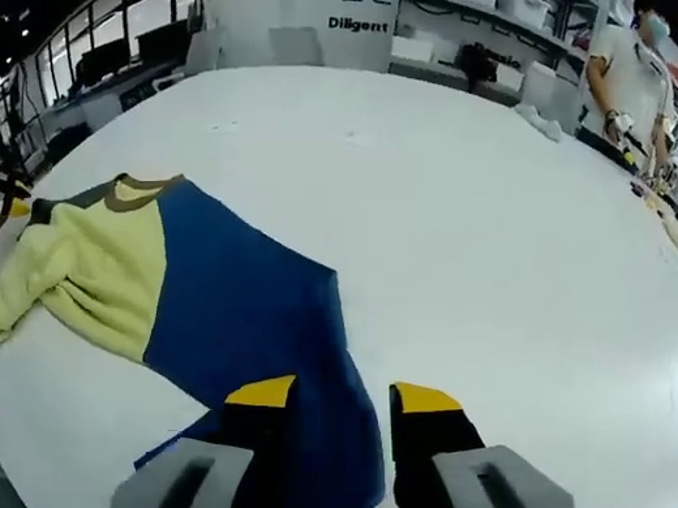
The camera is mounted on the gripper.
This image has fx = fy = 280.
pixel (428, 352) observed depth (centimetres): 16.9
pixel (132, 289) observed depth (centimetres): 18.1
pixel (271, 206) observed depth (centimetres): 26.0
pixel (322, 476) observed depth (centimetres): 10.9
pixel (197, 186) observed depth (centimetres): 27.3
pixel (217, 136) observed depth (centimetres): 37.3
